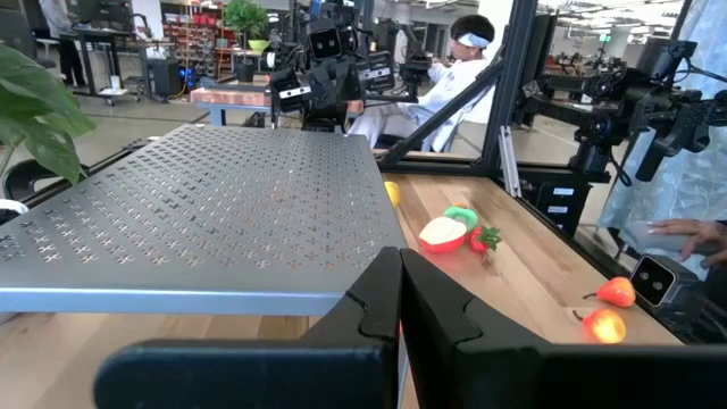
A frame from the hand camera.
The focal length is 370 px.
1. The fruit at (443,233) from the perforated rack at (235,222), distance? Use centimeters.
roughly 32.6 cm
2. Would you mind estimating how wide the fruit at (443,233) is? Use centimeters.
roughly 6.0 cm
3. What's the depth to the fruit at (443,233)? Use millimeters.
roughly 496 mm
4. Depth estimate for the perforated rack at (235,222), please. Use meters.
roughly 0.229 m
